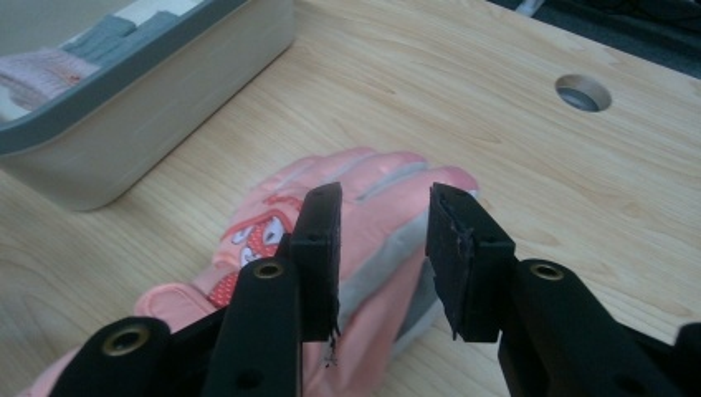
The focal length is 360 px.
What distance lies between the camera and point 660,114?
0.32 m

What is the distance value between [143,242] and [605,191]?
1.098 ft

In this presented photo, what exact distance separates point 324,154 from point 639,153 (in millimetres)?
257

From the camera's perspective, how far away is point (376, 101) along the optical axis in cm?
31.1

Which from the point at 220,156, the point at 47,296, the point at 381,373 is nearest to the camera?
the point at 381,373

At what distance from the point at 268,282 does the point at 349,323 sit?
0.244 feet

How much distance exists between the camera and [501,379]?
7.94 inches

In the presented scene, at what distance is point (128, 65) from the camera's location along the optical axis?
0.660 feet

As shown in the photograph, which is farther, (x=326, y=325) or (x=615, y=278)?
(x=615, y=278)

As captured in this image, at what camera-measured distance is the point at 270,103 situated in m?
0.30

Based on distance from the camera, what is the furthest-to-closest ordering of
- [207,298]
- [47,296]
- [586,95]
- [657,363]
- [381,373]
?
[586,95], [47,296], [381,373], [207,298], [657,363]

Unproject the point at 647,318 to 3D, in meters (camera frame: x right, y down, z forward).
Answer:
(0.185, 0.075, 0.222)

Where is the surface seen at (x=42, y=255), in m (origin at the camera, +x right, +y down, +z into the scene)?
(-0.197, 0.037, 0.228)

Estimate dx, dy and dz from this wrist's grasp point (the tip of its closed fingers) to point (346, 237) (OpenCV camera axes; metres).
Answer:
(-0.010, 0.008, 0.022)

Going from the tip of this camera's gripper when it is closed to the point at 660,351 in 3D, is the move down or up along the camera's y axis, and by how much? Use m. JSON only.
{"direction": "down", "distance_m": 0.020}

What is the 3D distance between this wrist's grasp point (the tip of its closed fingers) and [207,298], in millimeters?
72

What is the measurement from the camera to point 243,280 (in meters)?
0.07

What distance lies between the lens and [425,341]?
21.1 centimetres

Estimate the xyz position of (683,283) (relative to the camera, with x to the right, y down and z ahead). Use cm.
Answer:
(21.9, 5.6, 23.5)

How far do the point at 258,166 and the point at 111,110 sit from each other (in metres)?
0.10

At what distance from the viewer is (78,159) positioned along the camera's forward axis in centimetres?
20.8

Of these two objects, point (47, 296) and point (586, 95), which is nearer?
point (47, 296)

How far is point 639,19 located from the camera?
140.5 centimetres

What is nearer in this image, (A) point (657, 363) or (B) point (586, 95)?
(A) point (657, 363)

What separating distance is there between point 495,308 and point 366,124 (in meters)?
0.24

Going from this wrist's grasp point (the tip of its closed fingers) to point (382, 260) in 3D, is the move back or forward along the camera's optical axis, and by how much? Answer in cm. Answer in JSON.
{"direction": "forward", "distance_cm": 2.2}

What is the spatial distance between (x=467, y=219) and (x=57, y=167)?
0.749 feet
